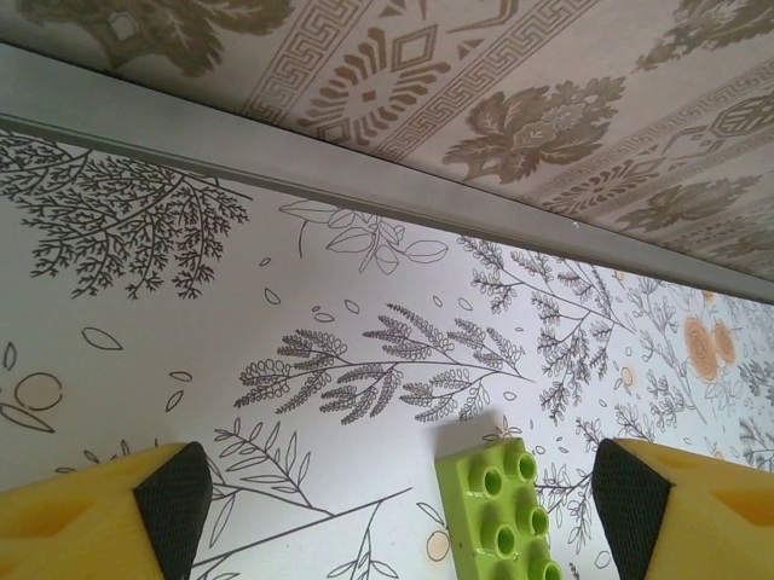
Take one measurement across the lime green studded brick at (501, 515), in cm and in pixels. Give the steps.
Actual span ≈ 2.9 cm
Endpoints: (447, 526), (541, 507)
Span in pixels = √((541 - 447)² + (526 - 507)²) = 96 px
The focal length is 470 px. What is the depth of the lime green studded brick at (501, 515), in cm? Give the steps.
Distance = focal length · actual span / span in pixels = 470 · 2.9 / 96 = 14.2 cm
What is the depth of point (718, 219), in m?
0.294
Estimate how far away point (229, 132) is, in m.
0.148
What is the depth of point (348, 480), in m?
0.124
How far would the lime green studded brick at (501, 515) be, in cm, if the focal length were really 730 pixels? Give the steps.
Distance = focal length · actual span / span in pixels = 730 · 2.9 / 96 = 22.1 cm
